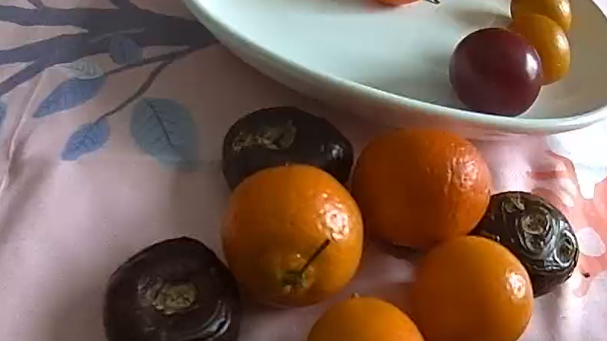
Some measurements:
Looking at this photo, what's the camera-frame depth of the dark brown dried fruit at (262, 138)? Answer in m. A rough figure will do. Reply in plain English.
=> It's 0.15 metres away.
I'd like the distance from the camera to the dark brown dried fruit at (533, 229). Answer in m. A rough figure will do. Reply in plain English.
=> I'd say 0.15 metres.
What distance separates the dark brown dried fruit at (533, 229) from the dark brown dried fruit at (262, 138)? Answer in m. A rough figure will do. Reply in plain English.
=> About 0.10 metres.
